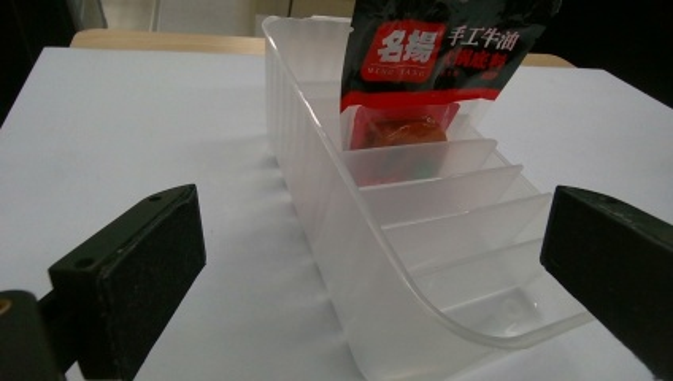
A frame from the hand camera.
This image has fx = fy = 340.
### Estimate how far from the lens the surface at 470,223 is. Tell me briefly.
Depth: 195mm.

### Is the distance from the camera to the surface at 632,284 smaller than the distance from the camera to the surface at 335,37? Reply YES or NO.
YES

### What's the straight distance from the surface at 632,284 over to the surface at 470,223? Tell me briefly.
Looks like 129mm.

